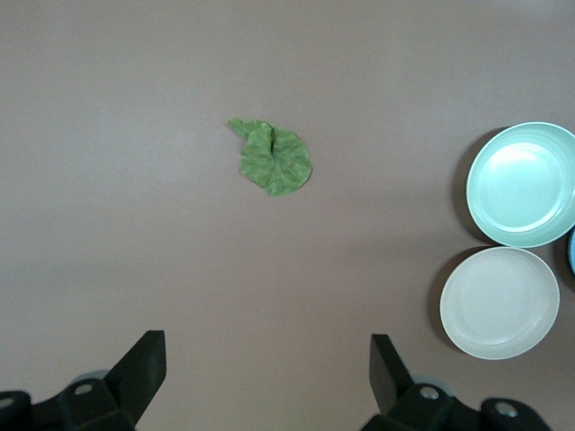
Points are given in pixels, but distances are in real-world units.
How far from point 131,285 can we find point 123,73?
1.135 feet

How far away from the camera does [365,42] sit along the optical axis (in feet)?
1.751

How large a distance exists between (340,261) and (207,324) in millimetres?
252

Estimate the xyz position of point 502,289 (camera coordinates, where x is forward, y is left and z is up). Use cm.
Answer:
(58.7, -36.1, -11.9)

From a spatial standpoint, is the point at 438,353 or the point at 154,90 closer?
the point at 154,90

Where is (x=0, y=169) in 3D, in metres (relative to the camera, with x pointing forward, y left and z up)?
(0.560, 0.470, 0.081)

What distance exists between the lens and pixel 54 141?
1.817 ft

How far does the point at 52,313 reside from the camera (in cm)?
59.7

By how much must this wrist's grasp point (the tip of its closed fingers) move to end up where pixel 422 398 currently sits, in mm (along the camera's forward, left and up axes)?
(-60, -50, 8)

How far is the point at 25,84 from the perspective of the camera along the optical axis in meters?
0.541

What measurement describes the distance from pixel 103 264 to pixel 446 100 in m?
0.623

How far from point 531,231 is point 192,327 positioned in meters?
0.589

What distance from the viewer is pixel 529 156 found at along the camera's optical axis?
0.553 metres

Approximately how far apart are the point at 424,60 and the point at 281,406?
0.632 meters

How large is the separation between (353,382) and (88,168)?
58.1cm

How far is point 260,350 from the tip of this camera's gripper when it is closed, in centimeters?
47.7

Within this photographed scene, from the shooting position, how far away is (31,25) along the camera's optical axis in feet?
1.732

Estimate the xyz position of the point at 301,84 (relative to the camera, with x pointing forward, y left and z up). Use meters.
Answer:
(0.543, -0.017, 0.210)

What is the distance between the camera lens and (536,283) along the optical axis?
1.897 ft

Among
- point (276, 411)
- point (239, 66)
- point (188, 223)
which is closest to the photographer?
point (239, 66)

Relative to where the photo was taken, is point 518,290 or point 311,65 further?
point 518,290

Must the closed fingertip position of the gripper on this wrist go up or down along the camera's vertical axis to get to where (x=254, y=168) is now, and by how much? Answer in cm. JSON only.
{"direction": "up", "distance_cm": 14.4}

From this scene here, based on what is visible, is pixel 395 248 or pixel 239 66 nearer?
pixel 239 66

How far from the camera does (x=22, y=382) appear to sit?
616 millimetres

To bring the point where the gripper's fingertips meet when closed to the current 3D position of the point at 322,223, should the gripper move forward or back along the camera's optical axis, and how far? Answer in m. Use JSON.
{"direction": "forward", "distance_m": 0.412}

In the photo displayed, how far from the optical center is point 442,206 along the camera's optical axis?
1.877ft

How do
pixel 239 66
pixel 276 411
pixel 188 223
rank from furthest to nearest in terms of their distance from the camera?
pixel 276 411 → pixel 188 223 → pixel 239 66
